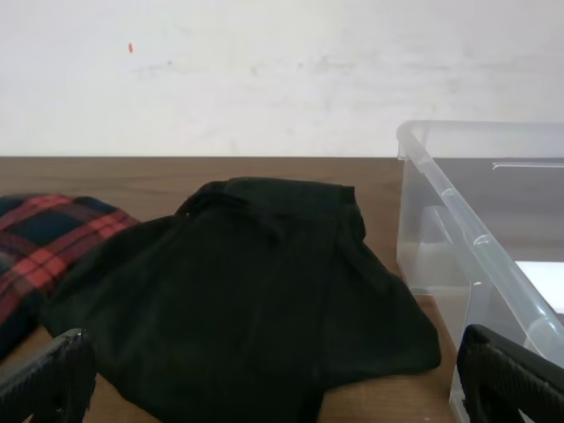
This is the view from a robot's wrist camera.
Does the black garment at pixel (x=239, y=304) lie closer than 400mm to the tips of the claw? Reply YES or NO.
YES
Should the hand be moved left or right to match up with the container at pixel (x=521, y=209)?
right
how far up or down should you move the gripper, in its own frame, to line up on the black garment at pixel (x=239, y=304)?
down 10.9cm
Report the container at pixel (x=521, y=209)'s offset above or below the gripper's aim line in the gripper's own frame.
down 9.1cm
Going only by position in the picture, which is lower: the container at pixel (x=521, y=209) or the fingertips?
the fingertips
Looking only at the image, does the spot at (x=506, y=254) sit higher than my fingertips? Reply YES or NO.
YES
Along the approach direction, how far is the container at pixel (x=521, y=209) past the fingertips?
27.0cm
